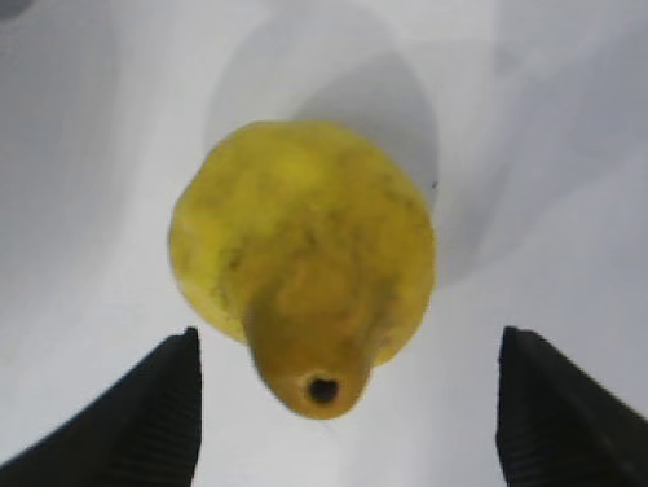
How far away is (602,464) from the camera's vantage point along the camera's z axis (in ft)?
0.248

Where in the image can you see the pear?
(304, 244)

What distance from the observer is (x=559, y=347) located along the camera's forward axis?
0.767 ft

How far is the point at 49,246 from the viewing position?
0.220 m

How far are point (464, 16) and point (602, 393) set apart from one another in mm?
156

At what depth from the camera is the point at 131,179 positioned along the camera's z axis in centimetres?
21.7

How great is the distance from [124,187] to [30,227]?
0.034 metres

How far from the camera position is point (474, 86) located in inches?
8.51

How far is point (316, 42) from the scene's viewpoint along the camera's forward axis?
0.211m

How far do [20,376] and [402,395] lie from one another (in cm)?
13.5

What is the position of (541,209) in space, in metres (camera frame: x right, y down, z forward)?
(0.078, -0.012, 0.224)

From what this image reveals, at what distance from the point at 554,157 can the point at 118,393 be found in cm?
17.6

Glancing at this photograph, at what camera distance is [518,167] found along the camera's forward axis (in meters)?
0.222

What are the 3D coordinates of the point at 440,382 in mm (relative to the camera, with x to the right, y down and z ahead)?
(43, 52, 234)

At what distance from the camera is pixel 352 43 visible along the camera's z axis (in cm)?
21.2
